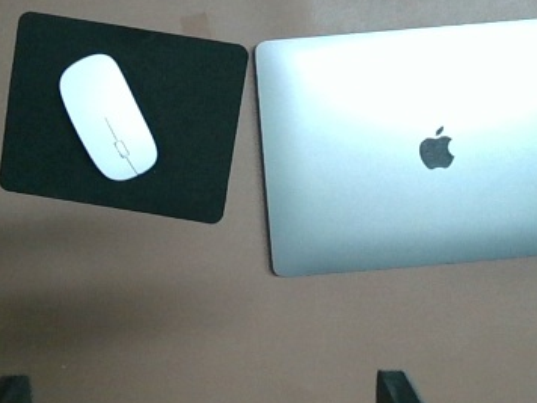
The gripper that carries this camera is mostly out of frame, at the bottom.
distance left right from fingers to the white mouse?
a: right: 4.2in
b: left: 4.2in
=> b
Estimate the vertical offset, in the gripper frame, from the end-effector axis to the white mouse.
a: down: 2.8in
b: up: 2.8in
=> b
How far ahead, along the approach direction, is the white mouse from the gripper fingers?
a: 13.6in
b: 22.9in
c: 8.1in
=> a
